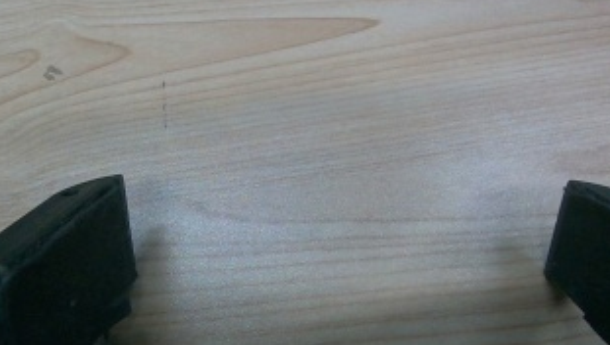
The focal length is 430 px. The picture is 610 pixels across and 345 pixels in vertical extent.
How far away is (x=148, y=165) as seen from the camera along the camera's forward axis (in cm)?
13.6

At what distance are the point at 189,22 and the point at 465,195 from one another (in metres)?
0.115

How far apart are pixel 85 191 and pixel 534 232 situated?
0.397 ft

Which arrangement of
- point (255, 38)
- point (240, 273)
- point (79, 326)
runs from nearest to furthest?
point (79, 326) < point (240, 273) < point (255, 38)

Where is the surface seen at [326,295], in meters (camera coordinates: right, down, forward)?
(0.006, 0.035, 0.121)

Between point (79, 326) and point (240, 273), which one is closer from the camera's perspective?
point (79, 326)

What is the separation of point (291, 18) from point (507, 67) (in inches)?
3.10

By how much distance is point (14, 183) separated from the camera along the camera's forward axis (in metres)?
0.134

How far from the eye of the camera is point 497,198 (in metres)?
0.131

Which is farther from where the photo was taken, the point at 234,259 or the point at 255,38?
the point at 255,38

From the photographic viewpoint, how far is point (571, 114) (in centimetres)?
14.2

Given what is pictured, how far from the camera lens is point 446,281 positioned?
4.81 inches

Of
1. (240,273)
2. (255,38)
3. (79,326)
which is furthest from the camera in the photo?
(255,38)

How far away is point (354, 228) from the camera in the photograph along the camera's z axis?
128mm

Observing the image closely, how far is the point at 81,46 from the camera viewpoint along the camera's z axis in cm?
15.4

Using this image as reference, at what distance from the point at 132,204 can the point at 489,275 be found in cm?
10.9

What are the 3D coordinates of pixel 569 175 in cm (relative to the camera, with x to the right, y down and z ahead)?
(8.3, 0.1, 13.4)

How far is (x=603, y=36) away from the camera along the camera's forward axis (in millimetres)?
154

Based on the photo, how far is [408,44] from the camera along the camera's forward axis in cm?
15.3

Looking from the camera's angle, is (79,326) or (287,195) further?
(287,195)

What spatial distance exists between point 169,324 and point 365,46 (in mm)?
112

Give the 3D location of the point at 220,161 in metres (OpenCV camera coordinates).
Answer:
(-0.027, -0.003, 0.136)

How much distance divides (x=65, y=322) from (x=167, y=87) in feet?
0.309
